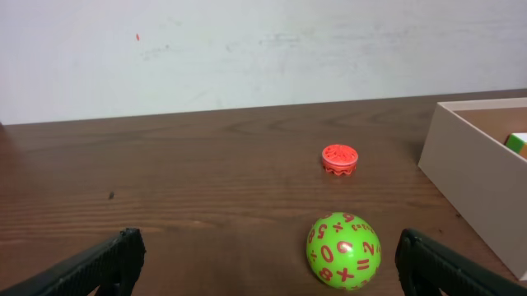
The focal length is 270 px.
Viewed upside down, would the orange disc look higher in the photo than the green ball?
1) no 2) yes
1)
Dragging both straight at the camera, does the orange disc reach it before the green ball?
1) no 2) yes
1)
